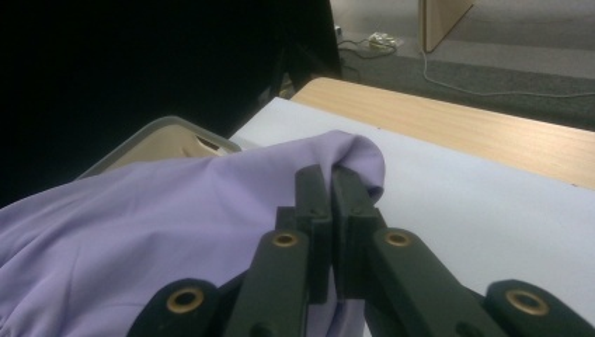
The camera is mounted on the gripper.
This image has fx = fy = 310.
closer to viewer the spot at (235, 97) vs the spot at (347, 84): The spot at (347, 84)
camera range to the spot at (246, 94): 1.45m
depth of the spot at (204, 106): 1.31m
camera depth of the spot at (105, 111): 0.98m
